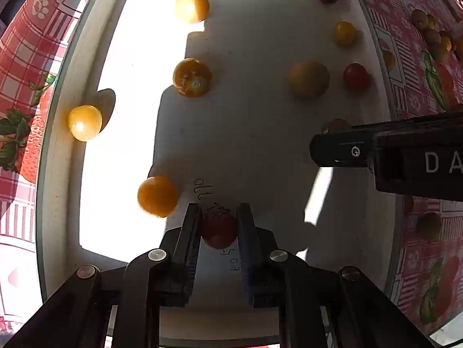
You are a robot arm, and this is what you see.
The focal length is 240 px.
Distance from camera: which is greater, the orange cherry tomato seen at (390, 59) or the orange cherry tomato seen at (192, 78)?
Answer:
orange cherry tomato seen at (390, 59)
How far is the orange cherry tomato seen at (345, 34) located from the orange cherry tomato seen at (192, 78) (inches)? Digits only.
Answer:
5
